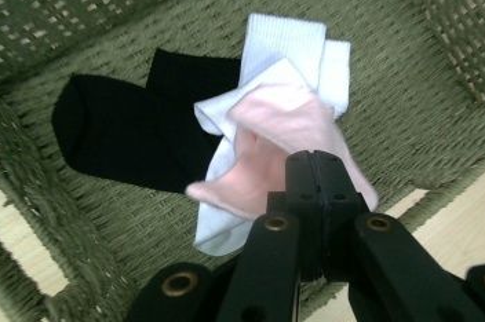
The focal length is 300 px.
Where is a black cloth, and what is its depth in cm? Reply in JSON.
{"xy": [132, 139], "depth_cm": 24.3}
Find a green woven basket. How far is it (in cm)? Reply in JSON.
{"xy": [463, 55], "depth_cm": 29.8}
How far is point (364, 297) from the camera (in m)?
0.071
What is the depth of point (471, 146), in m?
0.221
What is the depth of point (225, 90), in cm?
26.2
